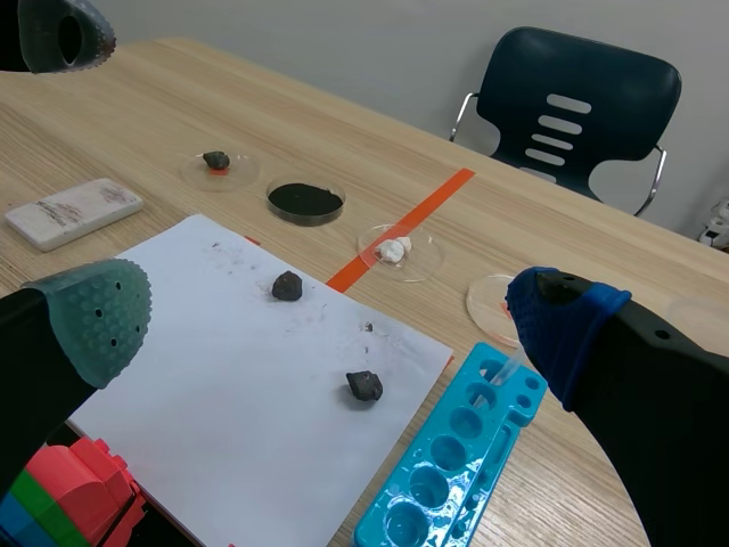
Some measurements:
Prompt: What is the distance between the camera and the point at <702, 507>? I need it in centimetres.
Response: The point at <702, 507> sits about 6.5 cm away.

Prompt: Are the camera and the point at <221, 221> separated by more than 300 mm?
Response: yes

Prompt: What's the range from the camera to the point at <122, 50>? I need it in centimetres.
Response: Maybe 78.0 cm.

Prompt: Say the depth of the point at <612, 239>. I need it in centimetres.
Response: About 55.1 cm from the camera.

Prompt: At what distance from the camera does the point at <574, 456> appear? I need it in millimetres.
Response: 325 mm.

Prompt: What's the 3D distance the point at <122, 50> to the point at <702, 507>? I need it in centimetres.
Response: About 96.7 cm.

